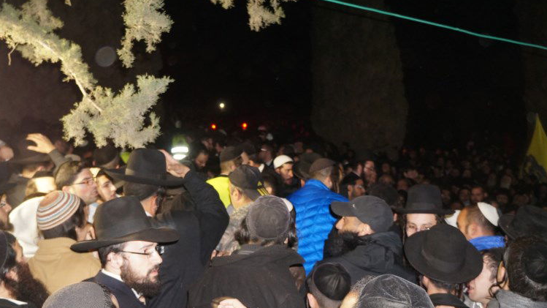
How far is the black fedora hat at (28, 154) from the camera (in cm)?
390.0
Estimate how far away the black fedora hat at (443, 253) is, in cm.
228.0
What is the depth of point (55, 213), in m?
2.08
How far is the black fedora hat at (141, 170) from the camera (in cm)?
242.0
